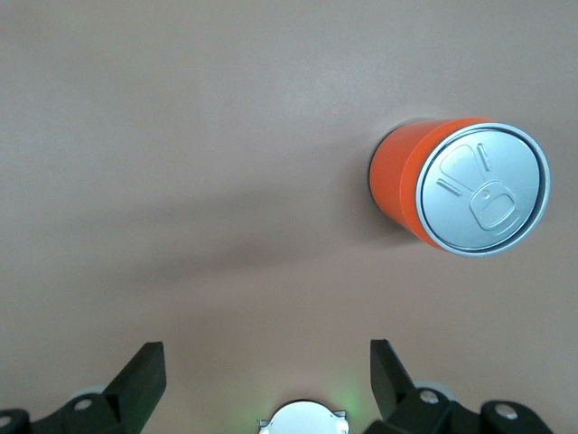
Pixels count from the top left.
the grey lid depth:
42.2 cm.
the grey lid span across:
16.6 cm.
